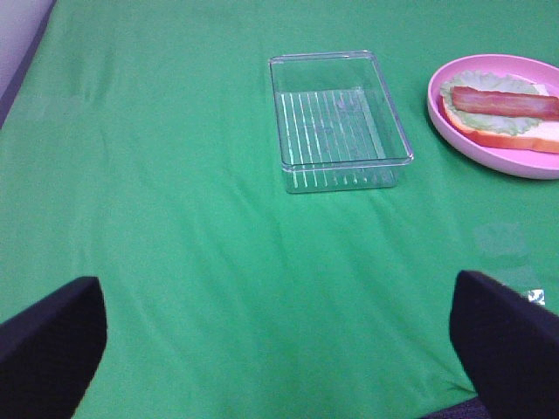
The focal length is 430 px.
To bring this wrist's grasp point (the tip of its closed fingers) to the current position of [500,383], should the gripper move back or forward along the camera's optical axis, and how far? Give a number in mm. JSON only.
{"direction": "back", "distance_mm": 21}

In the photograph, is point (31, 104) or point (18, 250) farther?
point (31, 104)

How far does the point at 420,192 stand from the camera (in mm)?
463

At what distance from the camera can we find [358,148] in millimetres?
503

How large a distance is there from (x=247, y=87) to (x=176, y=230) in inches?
9.31

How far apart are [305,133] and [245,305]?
0.746 ft

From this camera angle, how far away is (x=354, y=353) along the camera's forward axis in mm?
355

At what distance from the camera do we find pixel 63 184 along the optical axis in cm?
46.6

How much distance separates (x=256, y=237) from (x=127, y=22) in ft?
1.483

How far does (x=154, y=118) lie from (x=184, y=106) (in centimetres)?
4.1

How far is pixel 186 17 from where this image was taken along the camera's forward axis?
68.7cm

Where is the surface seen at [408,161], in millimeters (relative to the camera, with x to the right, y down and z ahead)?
(130, -29, 432)

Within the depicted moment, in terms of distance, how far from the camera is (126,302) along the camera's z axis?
38.1cm

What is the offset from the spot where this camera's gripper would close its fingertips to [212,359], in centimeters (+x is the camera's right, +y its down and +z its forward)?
(-5.3, 10.5, 23.0)

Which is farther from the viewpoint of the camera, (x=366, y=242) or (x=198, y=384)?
(x=366, y=242)

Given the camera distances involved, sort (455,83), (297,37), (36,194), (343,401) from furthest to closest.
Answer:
(297,37) → (455,83) → (36,194) → (343,401)

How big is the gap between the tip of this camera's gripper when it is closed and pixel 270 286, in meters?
0.276

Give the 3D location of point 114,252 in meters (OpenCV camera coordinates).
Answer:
(-0.155, 0.060, 0.413)

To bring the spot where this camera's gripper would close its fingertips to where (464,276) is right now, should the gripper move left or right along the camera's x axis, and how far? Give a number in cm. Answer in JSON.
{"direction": "right", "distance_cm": 4.9}

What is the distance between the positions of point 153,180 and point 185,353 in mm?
196

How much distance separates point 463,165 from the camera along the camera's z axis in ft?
1.601

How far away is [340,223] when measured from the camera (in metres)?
0.437

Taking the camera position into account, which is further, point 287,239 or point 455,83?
point 455,83

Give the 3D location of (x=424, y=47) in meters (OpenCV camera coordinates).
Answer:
(0.214, -0.209, 0.636)

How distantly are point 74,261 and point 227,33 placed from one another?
1.351ft

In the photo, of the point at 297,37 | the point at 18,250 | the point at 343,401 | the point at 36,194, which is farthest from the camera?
the point at 297,37

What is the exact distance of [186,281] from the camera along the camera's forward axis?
395 mm
